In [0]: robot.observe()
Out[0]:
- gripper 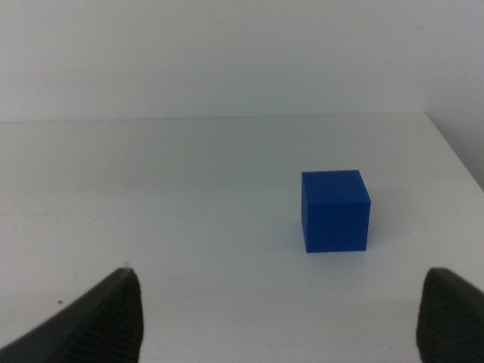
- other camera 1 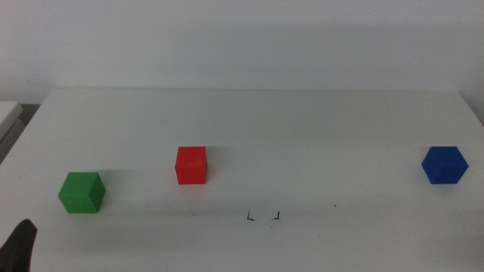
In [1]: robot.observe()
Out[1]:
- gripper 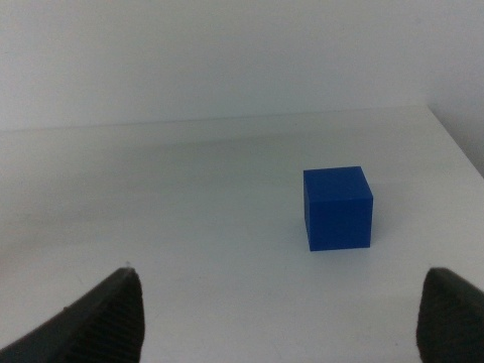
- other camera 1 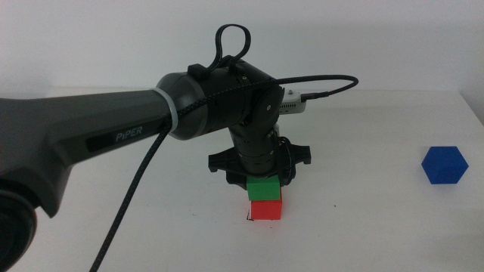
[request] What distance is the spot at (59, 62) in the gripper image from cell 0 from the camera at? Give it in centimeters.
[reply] roughly 60.7 centimetres
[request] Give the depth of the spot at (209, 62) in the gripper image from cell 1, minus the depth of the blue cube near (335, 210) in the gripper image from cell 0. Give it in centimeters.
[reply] 24.1 centimetres
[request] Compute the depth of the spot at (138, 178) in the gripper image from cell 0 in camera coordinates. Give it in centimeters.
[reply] roughly 50.5 centimetres
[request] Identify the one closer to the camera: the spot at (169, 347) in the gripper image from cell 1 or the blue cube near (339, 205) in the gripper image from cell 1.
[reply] the spot at (169, 347) in the gripper image from cell 1
